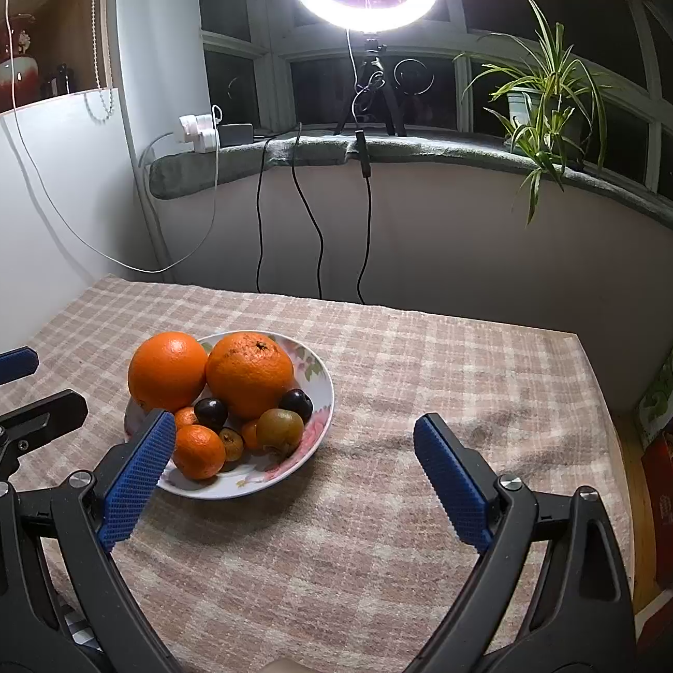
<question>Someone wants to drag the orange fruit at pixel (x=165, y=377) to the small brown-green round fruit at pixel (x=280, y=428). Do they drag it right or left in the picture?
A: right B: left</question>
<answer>A</answer>
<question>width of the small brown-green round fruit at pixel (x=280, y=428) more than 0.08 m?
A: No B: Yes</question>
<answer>A</answer>
